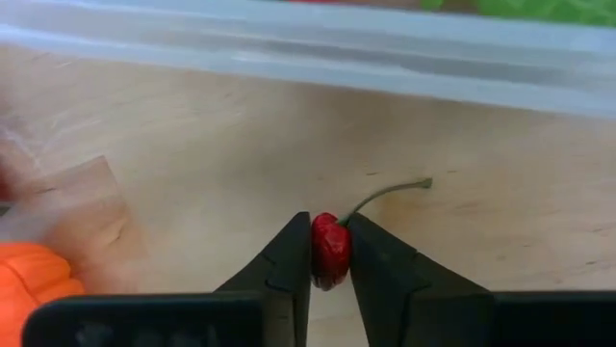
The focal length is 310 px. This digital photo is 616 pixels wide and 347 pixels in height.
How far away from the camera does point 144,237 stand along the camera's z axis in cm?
12.8

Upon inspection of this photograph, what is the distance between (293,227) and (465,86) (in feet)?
0.22

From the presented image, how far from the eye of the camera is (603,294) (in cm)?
3.7

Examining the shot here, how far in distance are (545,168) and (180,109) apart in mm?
123

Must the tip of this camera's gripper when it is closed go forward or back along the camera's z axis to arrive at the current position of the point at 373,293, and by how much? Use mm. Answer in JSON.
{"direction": "back", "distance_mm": 28}

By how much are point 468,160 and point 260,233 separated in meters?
0.08

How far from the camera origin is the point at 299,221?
97mm

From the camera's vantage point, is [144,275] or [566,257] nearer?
[566,257]

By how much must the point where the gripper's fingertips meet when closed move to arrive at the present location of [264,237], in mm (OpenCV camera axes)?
(-27, 6, 10)

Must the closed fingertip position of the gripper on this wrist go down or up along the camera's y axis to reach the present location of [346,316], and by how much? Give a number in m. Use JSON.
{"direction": "down", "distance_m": 0.037}

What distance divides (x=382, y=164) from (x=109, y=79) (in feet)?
0.34

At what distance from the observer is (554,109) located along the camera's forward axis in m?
0.09

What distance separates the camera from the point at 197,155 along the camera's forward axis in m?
0.12

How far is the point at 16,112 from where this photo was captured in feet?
0.41

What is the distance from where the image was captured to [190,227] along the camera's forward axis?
0.406ft

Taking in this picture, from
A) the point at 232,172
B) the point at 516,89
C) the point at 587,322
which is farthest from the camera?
the point at 232,172

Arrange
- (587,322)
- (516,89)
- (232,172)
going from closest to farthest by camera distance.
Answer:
(587,322)
(516,89)
(232,172)

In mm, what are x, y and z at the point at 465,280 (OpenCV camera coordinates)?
(32, 22, 63)

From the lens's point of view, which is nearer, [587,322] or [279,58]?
[587,322]

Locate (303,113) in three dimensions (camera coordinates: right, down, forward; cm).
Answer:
(-0.1, -2.0, 10.6)

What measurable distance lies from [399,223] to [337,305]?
0.04 m

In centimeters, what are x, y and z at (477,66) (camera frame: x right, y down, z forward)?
(5.2, -3.2, 9.5)

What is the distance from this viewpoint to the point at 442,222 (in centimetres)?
10.8

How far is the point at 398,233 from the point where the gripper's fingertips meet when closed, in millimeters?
22

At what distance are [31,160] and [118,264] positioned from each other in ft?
0.18

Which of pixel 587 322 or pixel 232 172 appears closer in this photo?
pixel 587 322

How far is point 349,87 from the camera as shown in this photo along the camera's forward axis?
10.2 centimetres
